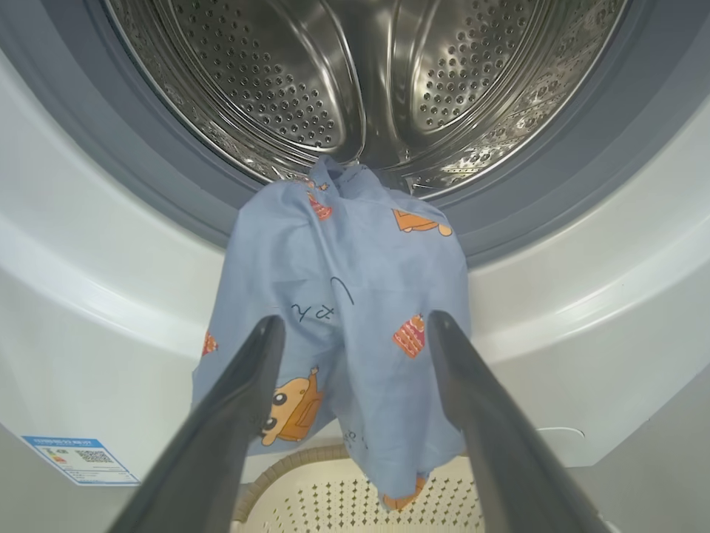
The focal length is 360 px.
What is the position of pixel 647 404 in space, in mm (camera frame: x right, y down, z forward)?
(263, 125, 317)

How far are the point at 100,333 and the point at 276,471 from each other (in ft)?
0.542

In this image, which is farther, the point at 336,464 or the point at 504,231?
the point at 336,464

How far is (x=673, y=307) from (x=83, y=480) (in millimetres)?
527

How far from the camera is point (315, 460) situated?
303 mm

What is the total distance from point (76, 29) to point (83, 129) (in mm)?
41

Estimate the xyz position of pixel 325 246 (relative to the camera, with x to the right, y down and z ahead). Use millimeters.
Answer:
(-15, -10, 188)

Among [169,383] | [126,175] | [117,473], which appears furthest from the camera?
[117,473]

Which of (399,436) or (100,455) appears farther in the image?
(100,455)

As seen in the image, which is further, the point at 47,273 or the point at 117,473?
the point at 117,473

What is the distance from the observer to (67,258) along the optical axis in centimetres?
20.3

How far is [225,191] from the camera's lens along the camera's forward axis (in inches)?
8.09

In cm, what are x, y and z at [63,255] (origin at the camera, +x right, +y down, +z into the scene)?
(-16.0, -0.6, 20.1)

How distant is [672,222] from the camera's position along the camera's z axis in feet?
0.659

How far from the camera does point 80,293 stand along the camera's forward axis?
21.1cm

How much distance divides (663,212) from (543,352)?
0.116m

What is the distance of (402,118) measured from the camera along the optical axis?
46.6cm

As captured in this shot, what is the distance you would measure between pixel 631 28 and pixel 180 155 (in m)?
0.234

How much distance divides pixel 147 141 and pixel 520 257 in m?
0.213

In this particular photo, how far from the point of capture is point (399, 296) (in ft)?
0.617

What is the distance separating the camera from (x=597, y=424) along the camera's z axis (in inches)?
13.18

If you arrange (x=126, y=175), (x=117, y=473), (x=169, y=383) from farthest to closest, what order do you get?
(x=117, y=473), (x=169, y=383), (x=126, y=175)

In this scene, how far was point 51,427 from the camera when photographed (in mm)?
291
